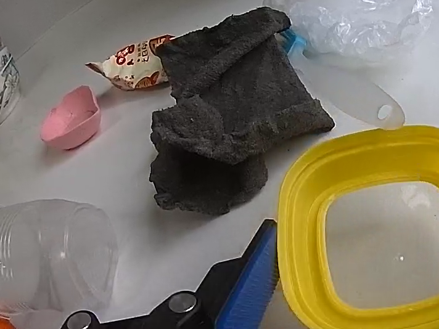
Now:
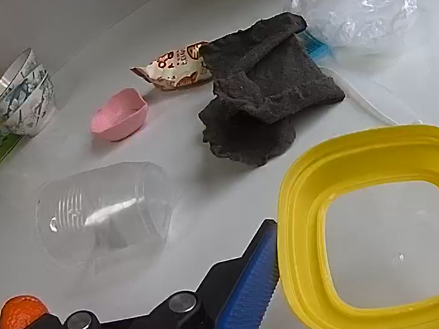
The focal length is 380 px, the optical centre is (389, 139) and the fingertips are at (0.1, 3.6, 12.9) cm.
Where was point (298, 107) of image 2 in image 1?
[271, 144]
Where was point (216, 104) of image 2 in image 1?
[160, 139]
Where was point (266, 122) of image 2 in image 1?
[228, 163]
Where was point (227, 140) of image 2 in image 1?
[180, 180]
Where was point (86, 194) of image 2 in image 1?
[14, 236]
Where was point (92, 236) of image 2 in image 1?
[25, 289]
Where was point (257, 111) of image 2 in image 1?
[213, 153]
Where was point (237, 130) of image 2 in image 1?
[192, 167]
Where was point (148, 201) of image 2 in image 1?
[83, 252]
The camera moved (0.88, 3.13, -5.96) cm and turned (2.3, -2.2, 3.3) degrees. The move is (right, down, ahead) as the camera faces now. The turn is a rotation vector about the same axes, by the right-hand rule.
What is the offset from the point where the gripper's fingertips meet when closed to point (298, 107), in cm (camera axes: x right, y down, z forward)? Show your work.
Match in image 1: (271, 144)
Lens distortion: small
With the camera's turn undone = (271, 144) rotated by (-2.3, 2.2, -3.3) degrees = (288, 165)
Shift in y = 165 − 107 = 58 px
Pixels from centre = 165 − 139 = 26 px
Depth = (focal length × move down − pixels from centre × move ahead) ÷ shift = (380 × 3.13 − 26 × (-5.96)) ÷ 58 = (1189.4 − (-154.96)) ÷ 58 = 1344.36 ÷ 58 = 23.2 cm
Right of the camera = (x − centre x) × depth ÷ focal length = (298 − 389) × 23.2 ÷ 380 = -5.6 cm
Down from the camera = (y − centre y) × depth ÷ focal length = (107 − 139) × 23.2 ÷ 380 = -2.0 cm
From the fingertips = (right, down, depth) − fingertips = (-5.6, -2.0, 23.2) − (0.1, 3.6, 12.9) = (-5.7, -5.6, 10.3) cm
Is that point where the fingertips would close? no
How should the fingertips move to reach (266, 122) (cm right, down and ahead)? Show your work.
Match in image 1: (228, 163)
Lens distortion: large, but it mostly cancels out here
With the camera's turn undone = (228, 163) rotated by (-2.3, 2.2, -3.3) degrees = (246, 187)
Shift in y = 187 − 122 = 65 px
Pixels from centre = 187 − 139 = 48 px
Depth = (focal length × move down − pixels from centre × move ahead) ÷ shift = (380 × 3.13 − 48 × (-5.96)) ÷ 65 = (1189.4 − (-286.08)) ÷ 65 = 1475.48 ÷ 65 = 22.7 cm
Right of the camera ≈ -7.6 cm
Down from the camera ≈ -1.0 cm
From the fingertips = (right, down, depth) − fingertips = (-7.6, -1.0, 22.7) − (0.1, 3.6, 12.9) = (-7.7, -4.6, 9.8) cm
Is that point where the fingertips would close? no
